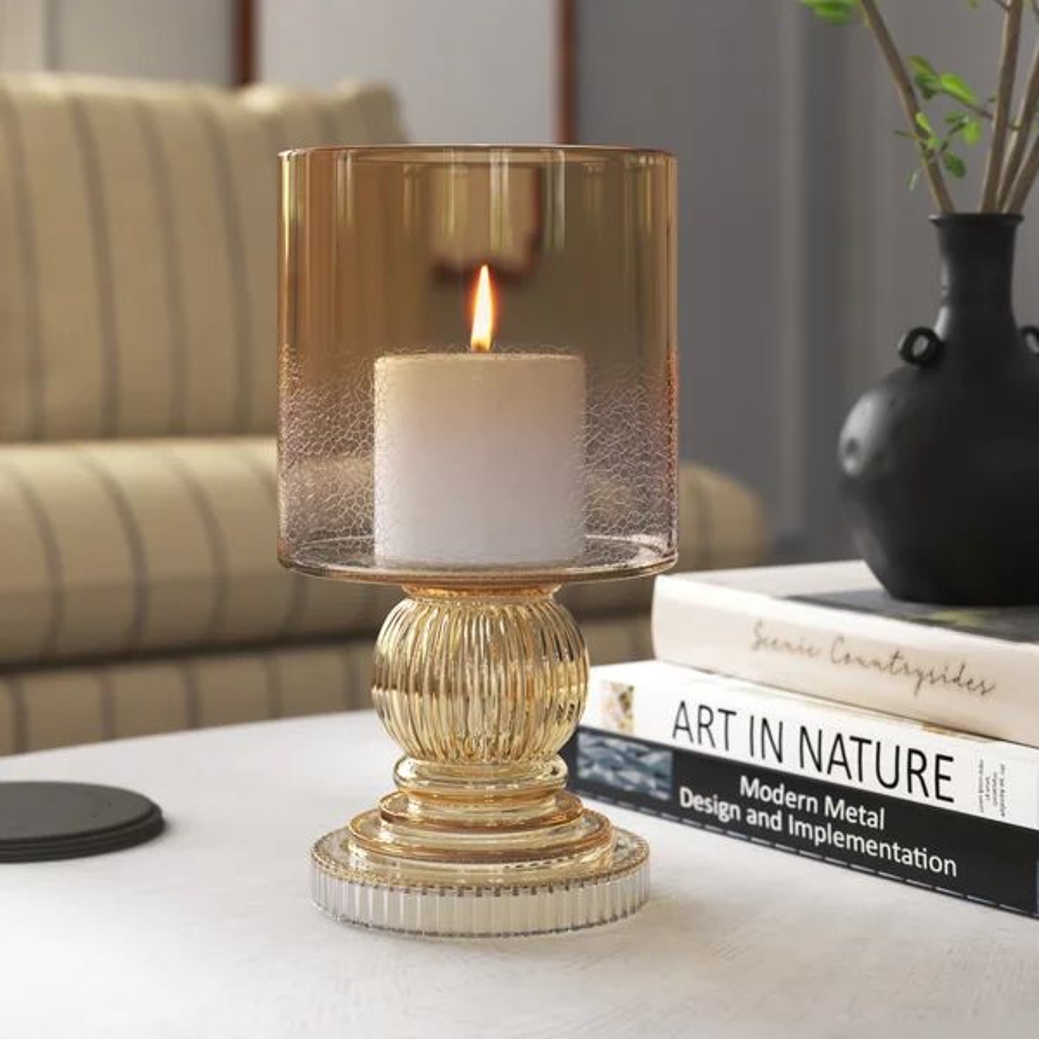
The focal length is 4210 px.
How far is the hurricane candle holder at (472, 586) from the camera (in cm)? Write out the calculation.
Endpoints: (477, 146), (477, 934)
Actual size ≈ 28.5 cm
Size in the image = 934 - 146 = 788 px
Distance from the camera = focal length × actual size / size in the image = 4210 × 28.5 / 788 = 152.3 cm
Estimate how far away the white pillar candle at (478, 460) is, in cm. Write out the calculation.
Endpoints: (475, 352), (475, 567)
Actual size ≈ 7.7 cm
Size in the image = 567 - 352 = 215 px
Distance from the camera = focal length × actual size / size in the image = 4210 × 7.7 / 215 = 150.8 cm
